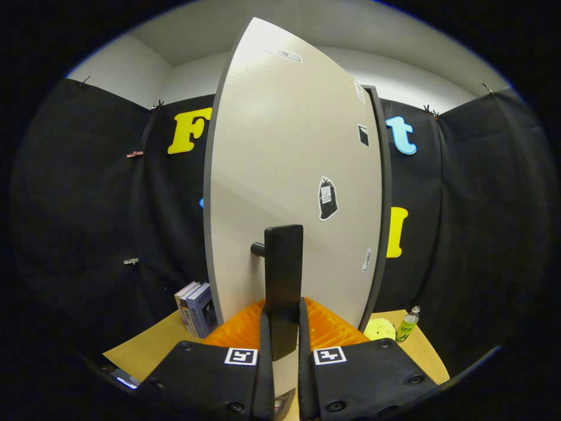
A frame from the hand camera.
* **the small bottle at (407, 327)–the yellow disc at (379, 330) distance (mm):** 145
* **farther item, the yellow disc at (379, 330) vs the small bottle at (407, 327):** yellow disc
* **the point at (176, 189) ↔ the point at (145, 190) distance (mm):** 202
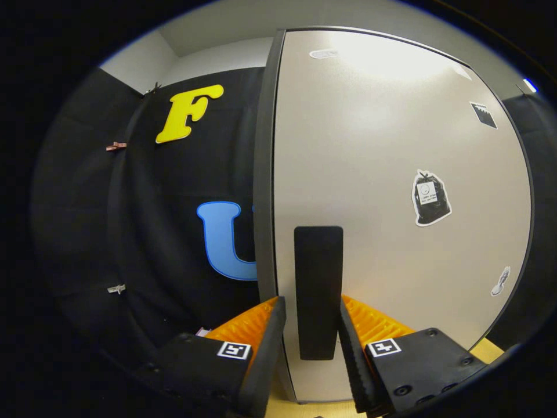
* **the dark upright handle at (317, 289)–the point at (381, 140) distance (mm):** 142
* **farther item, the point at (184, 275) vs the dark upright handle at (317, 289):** point at (184, 275)
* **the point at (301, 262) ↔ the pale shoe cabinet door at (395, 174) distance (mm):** 108
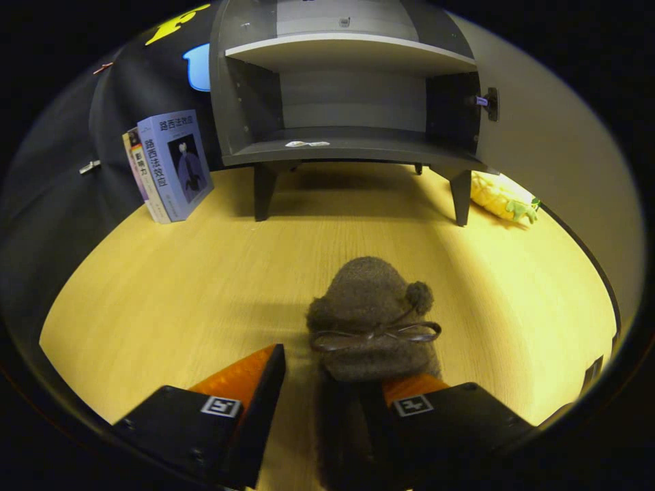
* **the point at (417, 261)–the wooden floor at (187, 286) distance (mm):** 306
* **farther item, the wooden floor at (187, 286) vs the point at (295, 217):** point at (295, 217)
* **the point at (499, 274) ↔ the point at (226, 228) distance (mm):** 433
